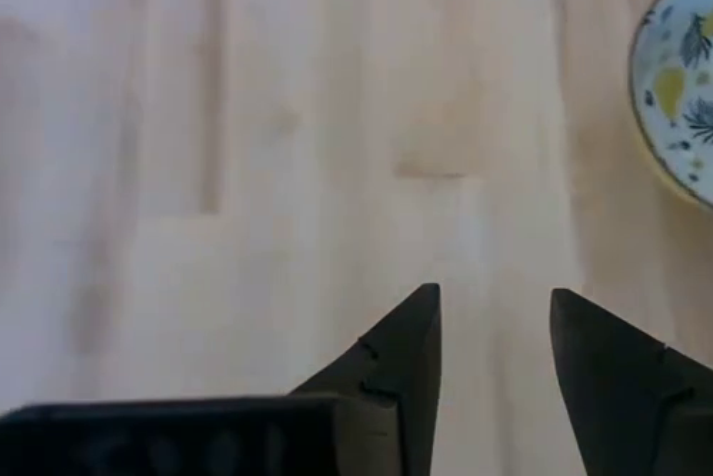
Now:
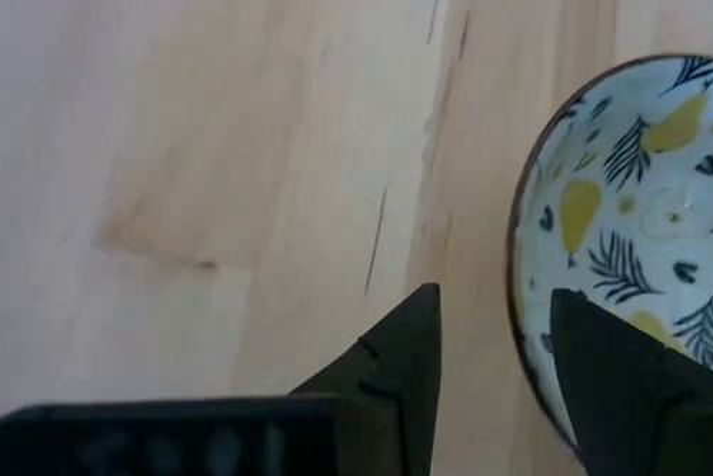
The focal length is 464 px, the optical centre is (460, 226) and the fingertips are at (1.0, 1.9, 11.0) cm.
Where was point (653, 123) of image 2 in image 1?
[706, 16]
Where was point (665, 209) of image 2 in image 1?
out of view
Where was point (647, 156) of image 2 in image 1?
[708, 40]
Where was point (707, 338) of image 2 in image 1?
out of view
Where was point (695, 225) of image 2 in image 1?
out of view
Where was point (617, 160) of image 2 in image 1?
[688, 49]
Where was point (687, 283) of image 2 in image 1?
out of view
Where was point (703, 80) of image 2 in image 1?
out of view
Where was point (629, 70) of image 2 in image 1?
out of view
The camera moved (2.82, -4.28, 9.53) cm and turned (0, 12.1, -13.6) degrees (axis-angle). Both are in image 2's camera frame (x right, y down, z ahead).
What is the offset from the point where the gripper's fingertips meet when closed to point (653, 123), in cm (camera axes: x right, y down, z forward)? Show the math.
In image 1: (706, 16)
Lens distortion: small
Corrected for the turn = (706, 16) rotated by (0, -12.1, 13.6) degrees = (630, 82)
Parallax in y = 82 − 123 = -41 px
Pixels from centre = 82 − 226 = -144 px
Depth = (focal length × move down − pixels from centre × move ahead) / parallax = (464 × (-4.28) − (-144) × 9.53) / (-41) = (-1985.92 − (-1372.32)) / (-41) = -613.6 / (-41) = 15.0 cm
Right of the camera = (x − centre x) × depth / focal length = (653 − 460) × 15.0 / 464 = 6.2 cm
Down from the camera = (y − centre y) × depth / focal length = (123 − 226) × 15.0 / 464 = -3.3 cm
Offset = (right, down, depth) − fingertips = (6.2, -3.3, 15.0) − (1.0, 1.9, 11.0) = (5.2, -5.2, 4.0) cm
Is that point where the fingertips would close? no
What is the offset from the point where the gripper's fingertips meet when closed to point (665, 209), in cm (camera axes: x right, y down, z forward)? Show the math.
In image 1: out of view, so can't triangulate
Depth ≈ 16.7 cm
Right of the camera = (x − centre x) × depth / focal length = (665 − 460) × 16.7 / 464 = 7.4 cm
Down from the camera = (y − centre y) × depth / focal length = (209 − 226) × 16.7 / 464 = -0.6 cm
Offset = (right, down, depth) − fingertips = (7.4, -0.6, 16.7) − (1.0, 1.9, 11.0) = (6.4, -2.5, 5.7) cm
Is that point where the fingertips would close? no
